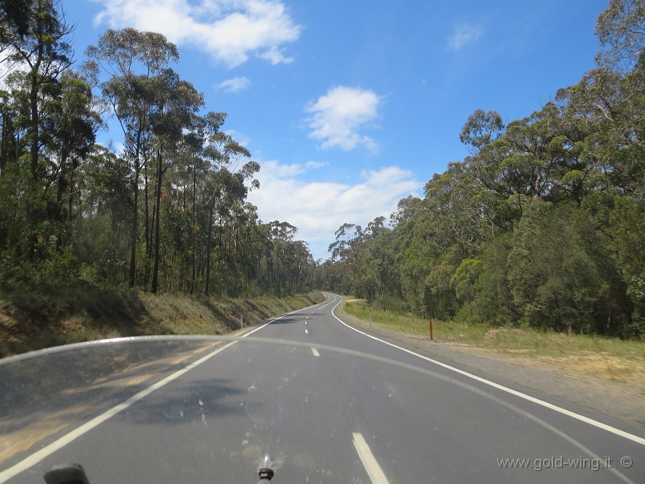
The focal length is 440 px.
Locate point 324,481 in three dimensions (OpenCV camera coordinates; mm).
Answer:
(14, 2127, 3914)

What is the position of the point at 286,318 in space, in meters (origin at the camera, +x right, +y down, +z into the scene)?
(-3.35, 7.08, 40.69)

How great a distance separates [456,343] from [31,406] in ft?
56.0

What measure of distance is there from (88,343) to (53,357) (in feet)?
1.57

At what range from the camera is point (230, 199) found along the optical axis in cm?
4366

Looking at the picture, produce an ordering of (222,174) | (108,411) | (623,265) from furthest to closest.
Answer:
(222,174)
(623,265)
(108,411)

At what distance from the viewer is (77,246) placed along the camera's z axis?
1072 inches

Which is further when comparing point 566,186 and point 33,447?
point 566,186

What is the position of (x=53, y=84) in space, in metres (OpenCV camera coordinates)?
(-13.33, -7.78, 21.77)

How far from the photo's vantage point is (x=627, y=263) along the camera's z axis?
64.0ft

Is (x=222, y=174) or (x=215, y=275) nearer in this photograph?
(x=222, y=174)

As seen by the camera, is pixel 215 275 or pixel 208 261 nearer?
pixel 208 261

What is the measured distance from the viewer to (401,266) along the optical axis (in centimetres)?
5841

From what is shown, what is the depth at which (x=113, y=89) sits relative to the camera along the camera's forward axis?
88.1 feet

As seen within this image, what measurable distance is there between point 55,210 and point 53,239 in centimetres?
169

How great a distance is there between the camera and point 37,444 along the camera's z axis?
15.7 ft

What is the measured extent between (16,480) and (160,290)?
31373 mm

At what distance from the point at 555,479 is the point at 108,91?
29825 mm

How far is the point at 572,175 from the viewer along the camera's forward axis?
1115 inches

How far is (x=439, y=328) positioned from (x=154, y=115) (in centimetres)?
2312

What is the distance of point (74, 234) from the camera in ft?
90.6

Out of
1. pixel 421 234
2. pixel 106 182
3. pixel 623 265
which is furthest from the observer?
pixel 421 234

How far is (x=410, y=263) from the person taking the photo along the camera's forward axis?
167ft
